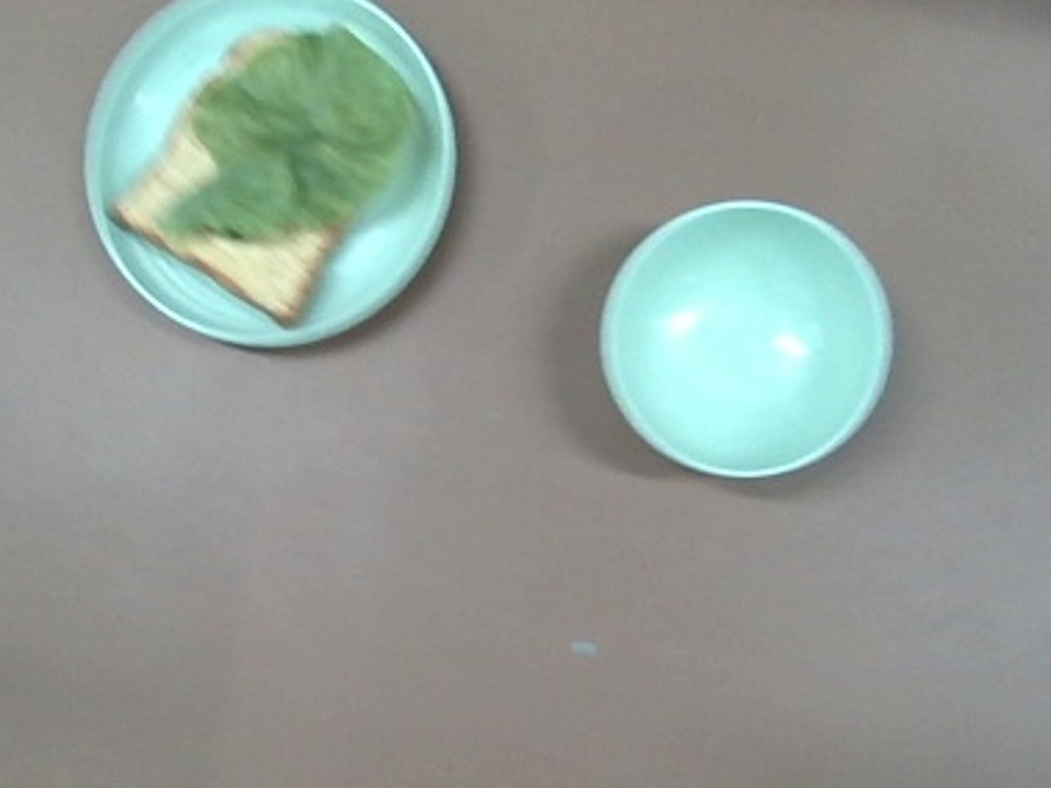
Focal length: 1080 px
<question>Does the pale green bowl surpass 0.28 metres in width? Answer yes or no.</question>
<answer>No</answer>
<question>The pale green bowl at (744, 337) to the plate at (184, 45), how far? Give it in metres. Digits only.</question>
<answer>0.346</answer>
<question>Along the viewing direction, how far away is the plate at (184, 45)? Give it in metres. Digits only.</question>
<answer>0.592</answer>
